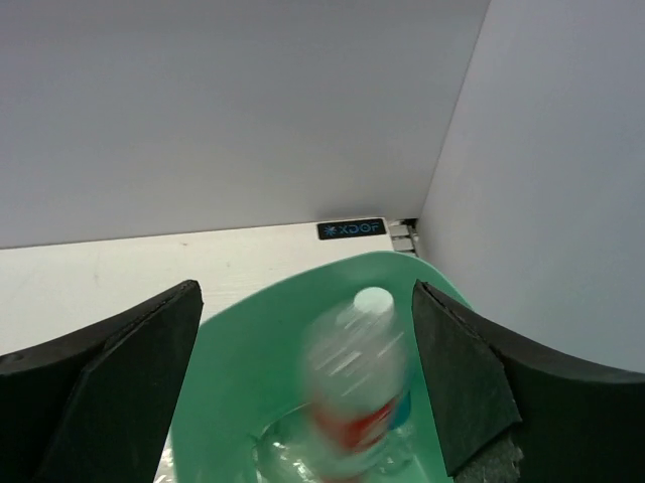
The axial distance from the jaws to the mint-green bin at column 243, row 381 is 1.3 inches.
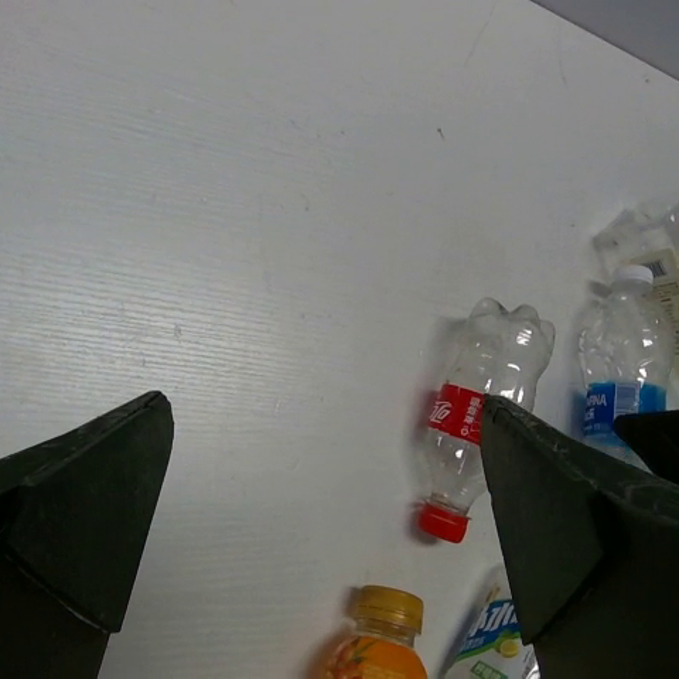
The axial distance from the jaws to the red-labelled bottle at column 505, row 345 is 5.6 inches.
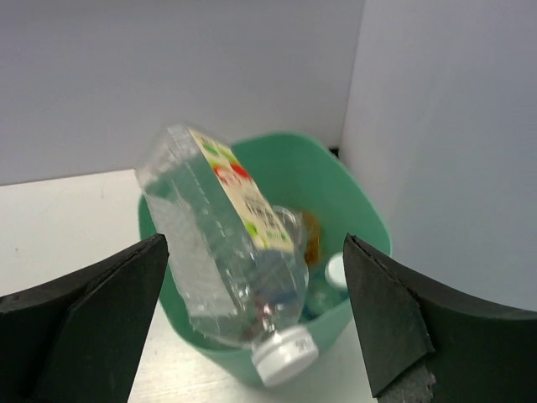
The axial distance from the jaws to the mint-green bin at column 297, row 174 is 7.8 inches.
